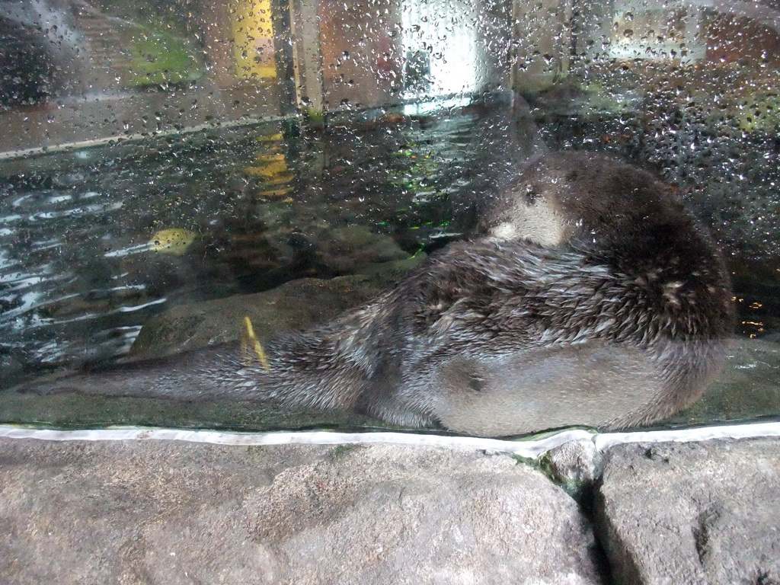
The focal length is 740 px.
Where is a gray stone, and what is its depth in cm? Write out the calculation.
Pixel: (573, 465)
Opposite edges: (539, 462), (599, 468)
Span in pixels = √((599 - 539)² + (468 - 462)²) = 60 px
Real span ≈ 5.5 cm
Depth = focal length · real span / span in pixels = 740 · 5.5 / 60 = 67.8 cm
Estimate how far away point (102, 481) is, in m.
0.688
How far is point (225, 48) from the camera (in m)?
0.987
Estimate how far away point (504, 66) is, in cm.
97.2
